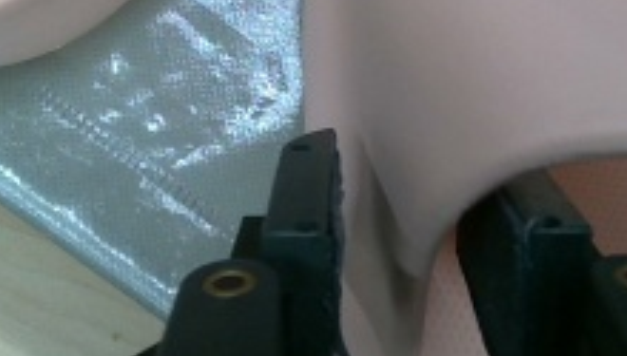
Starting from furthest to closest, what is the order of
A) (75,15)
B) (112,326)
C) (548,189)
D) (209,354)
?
(112,326)
(75,15)
(548,189)
(209,354)

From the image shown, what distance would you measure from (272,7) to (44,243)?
22.5cm

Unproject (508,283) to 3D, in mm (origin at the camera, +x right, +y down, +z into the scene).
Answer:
(24, 13, 76)

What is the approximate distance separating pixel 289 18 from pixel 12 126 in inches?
2.61

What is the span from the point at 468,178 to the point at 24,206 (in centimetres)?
9.8

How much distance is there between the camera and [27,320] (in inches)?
12.45

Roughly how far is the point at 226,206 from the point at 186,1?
5.0 cm

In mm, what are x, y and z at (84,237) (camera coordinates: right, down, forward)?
(-49, 13, 137)

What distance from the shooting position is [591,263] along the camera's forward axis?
7.1cm

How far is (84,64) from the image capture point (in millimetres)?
142

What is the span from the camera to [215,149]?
14.4cm

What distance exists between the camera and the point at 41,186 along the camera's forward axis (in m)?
0.138

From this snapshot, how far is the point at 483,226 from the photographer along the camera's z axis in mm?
86

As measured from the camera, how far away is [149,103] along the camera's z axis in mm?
143

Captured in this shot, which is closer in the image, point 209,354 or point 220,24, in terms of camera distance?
point 209,354

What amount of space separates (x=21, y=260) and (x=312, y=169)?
0.274 m

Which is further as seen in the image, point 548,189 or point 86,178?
point 86,178

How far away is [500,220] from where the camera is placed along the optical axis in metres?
0.079

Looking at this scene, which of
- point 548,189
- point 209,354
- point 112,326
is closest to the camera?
point 209,354

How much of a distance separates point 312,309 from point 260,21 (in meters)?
0.093

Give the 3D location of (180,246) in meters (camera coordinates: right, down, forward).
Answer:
(-0.029, 0.015, 0.140)

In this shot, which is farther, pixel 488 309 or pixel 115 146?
pixel 115 146

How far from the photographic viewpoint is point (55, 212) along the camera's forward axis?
0.451 ft
